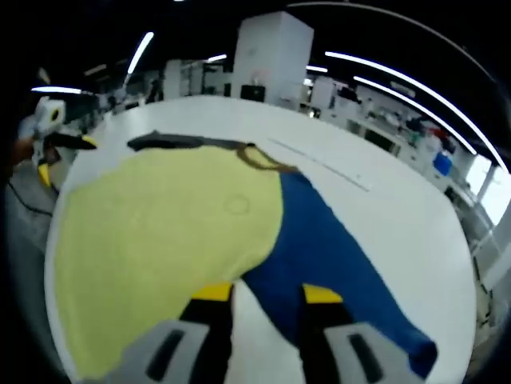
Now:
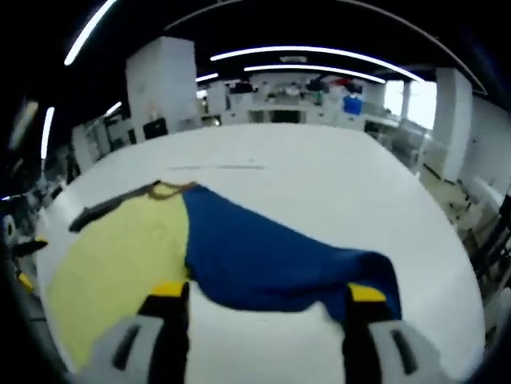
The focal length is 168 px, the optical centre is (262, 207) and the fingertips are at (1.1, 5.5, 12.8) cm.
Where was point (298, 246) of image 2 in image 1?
[377, 296]
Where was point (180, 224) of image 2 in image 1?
[271, 209]
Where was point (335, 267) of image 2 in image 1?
[400, 341]
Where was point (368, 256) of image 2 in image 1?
[428, 346]
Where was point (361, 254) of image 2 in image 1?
[425, 341]
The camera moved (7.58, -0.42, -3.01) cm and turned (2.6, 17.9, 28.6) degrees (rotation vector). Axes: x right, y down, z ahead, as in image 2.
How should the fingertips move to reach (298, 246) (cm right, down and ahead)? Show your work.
Match in image 1: (377, 296)
Lens distortion: too large to triangulate
Depth by eye ≈ 19.5 cm
Right of the camera ≈ 4.2 cm
Down from the camera ≈ 4.7 cm
From the fingertips = (right, down, depth) − fingertips = (4.2, 4.7, 19.5) − (1.1, 5.5, 12.8) = (3.1, -0.8, 6.7) cm
Between the fingers? no
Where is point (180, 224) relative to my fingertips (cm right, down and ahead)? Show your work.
Match in image 1: (271, 209)
Lens distortion: too large to triangulate
Depth by eye ≈ 23.5 cm
Right of the camera ≈ -12.6 cm
Down from the camera ≈ 2.6 cm
From the fingertips = (right, down, depth) − fingertips = (-12.6, 2.6, 23.5) − (1.1, 5.5, 12.8) = (-13.7, -2.9, 10.7) cm
Between the fingers? no
